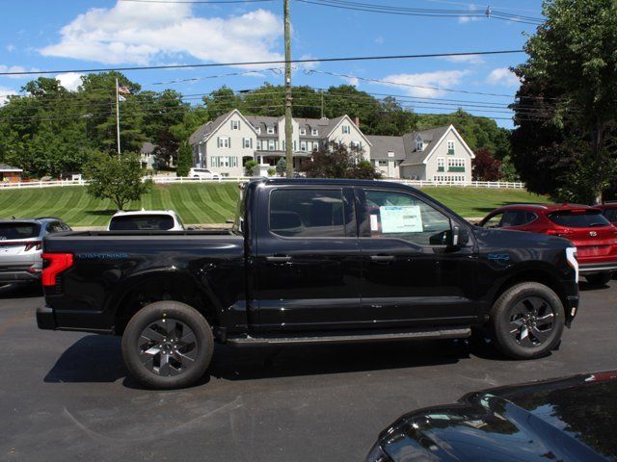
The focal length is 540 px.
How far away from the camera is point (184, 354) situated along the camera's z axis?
17.2 ft

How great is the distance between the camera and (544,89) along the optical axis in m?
37.9

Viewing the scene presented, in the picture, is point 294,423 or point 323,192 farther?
point 323,192

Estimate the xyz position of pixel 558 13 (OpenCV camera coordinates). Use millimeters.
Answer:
(7547, -6558, 16141)

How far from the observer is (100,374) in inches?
225

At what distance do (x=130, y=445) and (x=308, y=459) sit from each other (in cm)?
137

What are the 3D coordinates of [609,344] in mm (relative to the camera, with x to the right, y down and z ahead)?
(3699, 1391, 6570)

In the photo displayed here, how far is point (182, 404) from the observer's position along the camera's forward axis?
484 centimetres

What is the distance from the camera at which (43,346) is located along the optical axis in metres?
6.90

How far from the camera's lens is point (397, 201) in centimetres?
574

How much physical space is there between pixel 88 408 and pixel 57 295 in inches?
44.9

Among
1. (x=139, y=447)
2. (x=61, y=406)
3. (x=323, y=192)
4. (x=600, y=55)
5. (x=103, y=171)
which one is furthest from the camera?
(x=103, y=171)

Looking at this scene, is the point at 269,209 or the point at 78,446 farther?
the point at 269,209

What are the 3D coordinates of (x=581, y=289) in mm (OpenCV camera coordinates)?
(5491, 1172, 10750)

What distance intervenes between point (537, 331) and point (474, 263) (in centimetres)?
113

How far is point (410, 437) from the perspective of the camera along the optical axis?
2.45 metres

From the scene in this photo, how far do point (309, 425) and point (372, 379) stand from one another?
1.33 meters

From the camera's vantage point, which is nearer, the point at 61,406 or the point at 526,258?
the point at 61,406

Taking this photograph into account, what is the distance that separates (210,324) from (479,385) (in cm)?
277

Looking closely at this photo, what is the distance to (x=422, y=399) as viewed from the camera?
15.9 ft

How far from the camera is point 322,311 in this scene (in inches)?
211

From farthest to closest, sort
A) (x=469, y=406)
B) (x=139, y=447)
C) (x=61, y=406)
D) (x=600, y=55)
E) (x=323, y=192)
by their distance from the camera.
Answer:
(x=600, y=55) → (x=323, y=192) → (x=61, y=406) → (x=139, y=447) → (x=469, y=406)

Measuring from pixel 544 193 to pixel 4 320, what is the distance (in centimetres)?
4390
